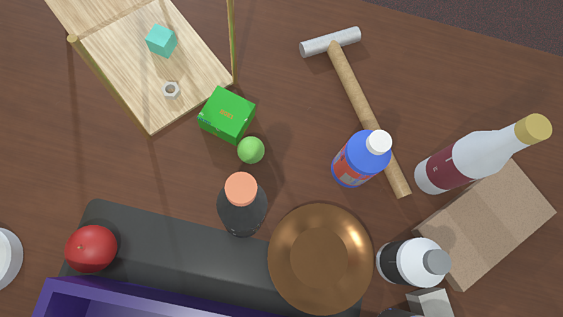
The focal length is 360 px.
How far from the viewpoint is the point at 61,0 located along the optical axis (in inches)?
13.05

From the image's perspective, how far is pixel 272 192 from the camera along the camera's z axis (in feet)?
1.866

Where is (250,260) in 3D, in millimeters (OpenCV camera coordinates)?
(-47, 152, 537)

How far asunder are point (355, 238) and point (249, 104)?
0.866 feet

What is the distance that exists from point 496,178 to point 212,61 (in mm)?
510

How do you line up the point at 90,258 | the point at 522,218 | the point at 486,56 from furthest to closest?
the point at 486,56 > the point at 522,218 > the point at 90,258

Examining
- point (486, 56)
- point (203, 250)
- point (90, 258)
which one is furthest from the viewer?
point (486, 56)

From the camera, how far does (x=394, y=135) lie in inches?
24.30

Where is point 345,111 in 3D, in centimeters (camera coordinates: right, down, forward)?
(11.2, -8.2, 62.1)

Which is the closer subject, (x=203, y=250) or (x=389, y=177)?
(x=203, y=250)

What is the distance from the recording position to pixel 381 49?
2.179 feet

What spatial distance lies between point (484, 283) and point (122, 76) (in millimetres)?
668

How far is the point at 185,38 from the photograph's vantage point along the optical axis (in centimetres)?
62.4

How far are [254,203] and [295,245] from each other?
0.195m

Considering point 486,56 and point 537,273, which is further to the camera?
point 486,56

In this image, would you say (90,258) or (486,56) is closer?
(90,258)

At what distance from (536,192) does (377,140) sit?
329 millimetres

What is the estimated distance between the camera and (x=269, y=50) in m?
0.641

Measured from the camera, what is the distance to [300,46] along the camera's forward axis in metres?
0.635

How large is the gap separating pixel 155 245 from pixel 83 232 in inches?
3.87

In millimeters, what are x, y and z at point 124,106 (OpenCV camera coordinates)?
(-198, -65, 453)

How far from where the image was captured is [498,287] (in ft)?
1.838

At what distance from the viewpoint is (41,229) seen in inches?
20.53
